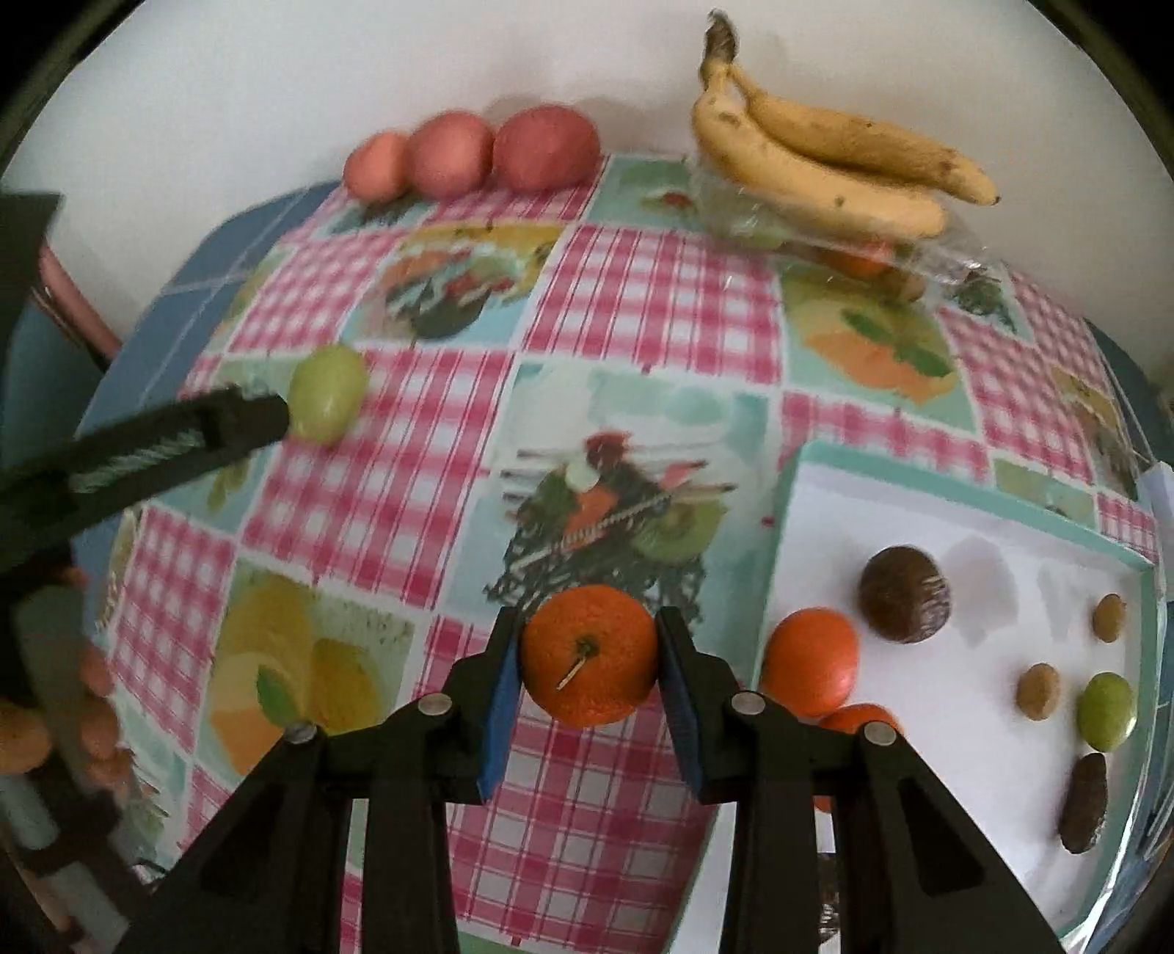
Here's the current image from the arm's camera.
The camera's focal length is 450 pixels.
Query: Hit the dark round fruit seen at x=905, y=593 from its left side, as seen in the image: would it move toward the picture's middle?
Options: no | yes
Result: no
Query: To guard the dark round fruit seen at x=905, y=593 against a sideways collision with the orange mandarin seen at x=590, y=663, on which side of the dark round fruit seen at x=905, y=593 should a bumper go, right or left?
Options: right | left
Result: left
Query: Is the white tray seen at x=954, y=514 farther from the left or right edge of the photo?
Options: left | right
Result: left
